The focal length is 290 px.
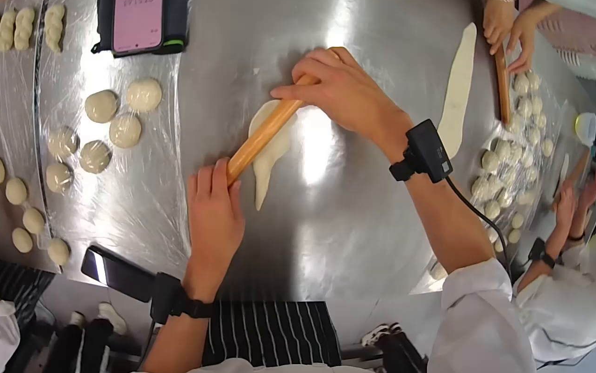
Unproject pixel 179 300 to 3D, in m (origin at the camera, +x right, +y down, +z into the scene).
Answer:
(-0.158, 0.154, 0.343)

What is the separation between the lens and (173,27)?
324mm

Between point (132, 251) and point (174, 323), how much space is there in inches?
7.64

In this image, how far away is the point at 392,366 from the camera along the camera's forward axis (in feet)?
5.585

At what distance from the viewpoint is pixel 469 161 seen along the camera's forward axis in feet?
1.948

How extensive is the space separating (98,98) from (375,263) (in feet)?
2.097

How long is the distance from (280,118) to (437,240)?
27.9 cm

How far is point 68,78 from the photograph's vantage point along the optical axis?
0.334 m

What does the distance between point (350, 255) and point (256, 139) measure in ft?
1.114

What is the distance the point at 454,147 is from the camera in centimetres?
53.9

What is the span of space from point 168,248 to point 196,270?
5.67 inches

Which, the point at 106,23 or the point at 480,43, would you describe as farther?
the point at 480,43

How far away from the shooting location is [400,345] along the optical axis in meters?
1.823

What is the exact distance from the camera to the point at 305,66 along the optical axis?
1.208 feet

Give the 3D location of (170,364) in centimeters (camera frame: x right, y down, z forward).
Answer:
(-16.9, 24.6, 30.9)

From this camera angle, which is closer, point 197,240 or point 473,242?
point 473,242

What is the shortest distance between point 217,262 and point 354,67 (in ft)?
1.087

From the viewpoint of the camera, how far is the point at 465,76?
0.486m

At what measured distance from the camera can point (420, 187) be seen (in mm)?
351

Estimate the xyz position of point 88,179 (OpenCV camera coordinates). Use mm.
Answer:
(-346, -14, 384)
